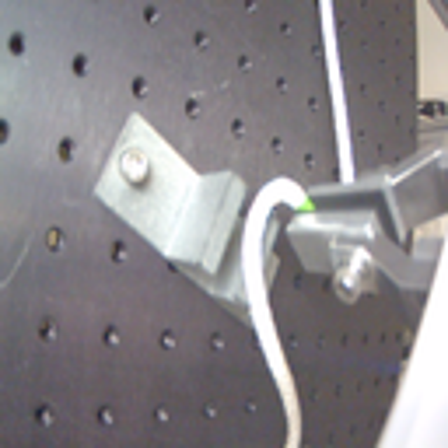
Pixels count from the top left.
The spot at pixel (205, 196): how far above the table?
Relative to the table, the height of the spot at pixel (205, 196) is 1.5 cm.

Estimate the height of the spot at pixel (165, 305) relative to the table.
The spot at pixel (165, 305) is 0.0 cm above the table.

